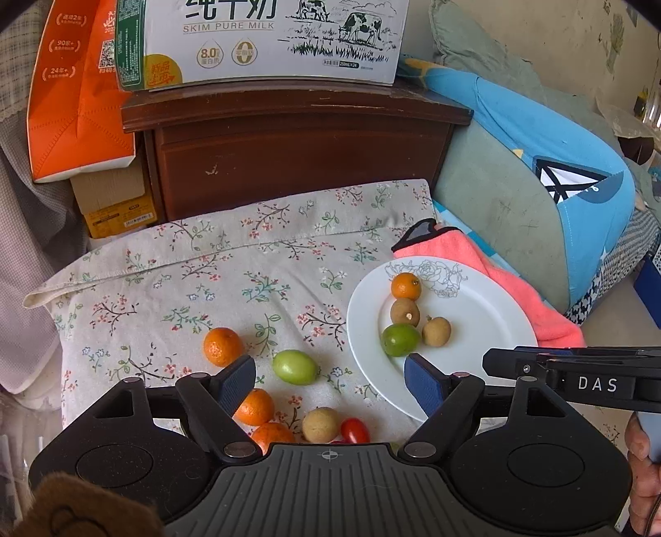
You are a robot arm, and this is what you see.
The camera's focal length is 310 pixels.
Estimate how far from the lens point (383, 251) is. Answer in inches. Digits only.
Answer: 15.2
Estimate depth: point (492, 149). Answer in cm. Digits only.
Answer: 39.9
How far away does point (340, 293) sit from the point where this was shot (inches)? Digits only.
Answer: 12.5
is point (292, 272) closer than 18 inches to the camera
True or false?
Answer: true
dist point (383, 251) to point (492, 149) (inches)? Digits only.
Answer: 9.9
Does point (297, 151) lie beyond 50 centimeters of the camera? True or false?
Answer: false
